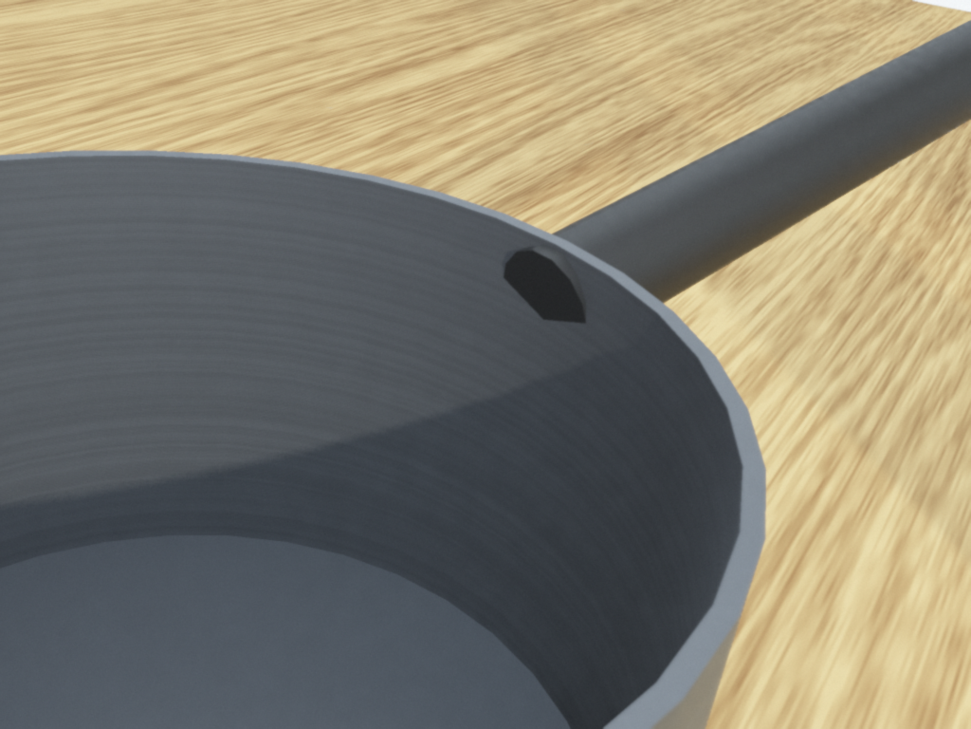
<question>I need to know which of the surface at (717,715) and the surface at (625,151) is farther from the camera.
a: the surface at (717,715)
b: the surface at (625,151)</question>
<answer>b</answer>
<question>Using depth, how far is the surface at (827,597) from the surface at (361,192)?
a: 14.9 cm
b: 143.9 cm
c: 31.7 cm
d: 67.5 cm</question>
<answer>a</answer>
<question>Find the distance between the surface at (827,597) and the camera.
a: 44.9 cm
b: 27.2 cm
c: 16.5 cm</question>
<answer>b</answer>
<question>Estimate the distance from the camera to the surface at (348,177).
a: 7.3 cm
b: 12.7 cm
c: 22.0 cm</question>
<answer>c</answer>
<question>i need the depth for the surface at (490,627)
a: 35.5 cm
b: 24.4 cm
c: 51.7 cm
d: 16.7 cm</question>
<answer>b</answer>
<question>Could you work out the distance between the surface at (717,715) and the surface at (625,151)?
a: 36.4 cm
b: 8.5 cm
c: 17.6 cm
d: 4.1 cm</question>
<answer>a</answer>
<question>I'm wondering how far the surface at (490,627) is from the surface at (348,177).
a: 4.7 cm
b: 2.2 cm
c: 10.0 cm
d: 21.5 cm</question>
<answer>c</answer>
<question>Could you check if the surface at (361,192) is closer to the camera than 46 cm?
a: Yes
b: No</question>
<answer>a</answer>
